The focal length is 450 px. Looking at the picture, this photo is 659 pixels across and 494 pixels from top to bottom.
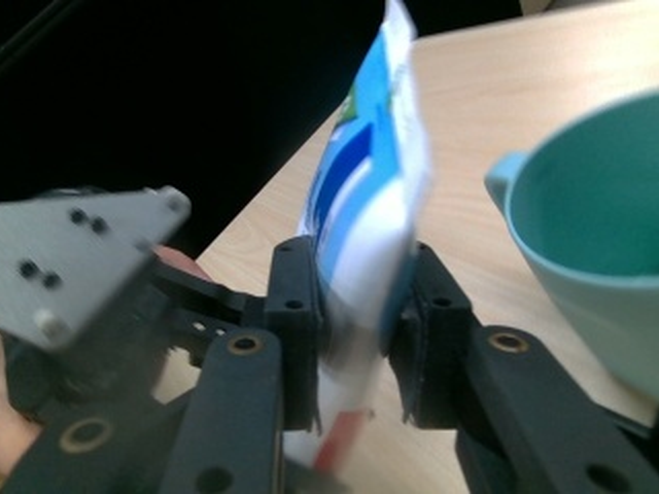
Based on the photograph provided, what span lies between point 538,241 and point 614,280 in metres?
0.06

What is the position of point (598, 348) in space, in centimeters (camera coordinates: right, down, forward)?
(10.7, 4.1, 18.3)

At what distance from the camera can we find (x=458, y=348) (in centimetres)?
7.7

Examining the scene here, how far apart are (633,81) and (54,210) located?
1.202 feet

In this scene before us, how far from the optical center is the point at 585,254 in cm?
20.9

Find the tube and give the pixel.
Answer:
[367, 186]

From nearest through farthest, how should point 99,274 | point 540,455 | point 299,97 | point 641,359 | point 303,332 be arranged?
point 540,455 < point 303,332 < point 99,274 < point 641,359 < point 299,97

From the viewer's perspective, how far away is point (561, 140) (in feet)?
0.59

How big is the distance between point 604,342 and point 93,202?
185 mm

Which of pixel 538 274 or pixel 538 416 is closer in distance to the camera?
pixel 538 416

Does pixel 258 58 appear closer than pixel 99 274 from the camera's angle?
No

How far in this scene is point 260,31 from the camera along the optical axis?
121.4 centimetres

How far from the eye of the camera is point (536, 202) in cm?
18.5

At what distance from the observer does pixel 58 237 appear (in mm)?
135

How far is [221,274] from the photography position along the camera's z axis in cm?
49.3

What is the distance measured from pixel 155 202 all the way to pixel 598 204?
0.18m

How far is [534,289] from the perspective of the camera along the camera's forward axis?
0.26 meters

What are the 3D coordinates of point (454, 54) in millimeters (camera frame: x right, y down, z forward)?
(140, -217, 510)

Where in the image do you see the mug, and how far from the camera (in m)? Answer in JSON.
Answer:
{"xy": [633, 237], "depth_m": 0.209}
